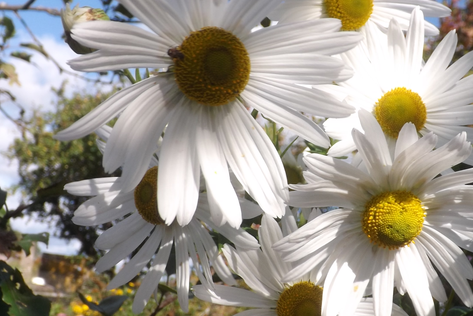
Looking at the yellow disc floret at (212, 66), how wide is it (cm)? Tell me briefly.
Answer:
The yellow disc floret at (212, 66) is approximately 2.0 cm in width.
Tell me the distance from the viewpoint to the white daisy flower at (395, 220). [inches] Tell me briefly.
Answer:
Looking through the camera, the white daisy flower at (395, 220) is about 7.5 in away.
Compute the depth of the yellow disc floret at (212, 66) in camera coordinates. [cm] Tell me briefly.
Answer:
The yellow disc floret at (212, 66) lies at roughly 17.1 cm from the camera.
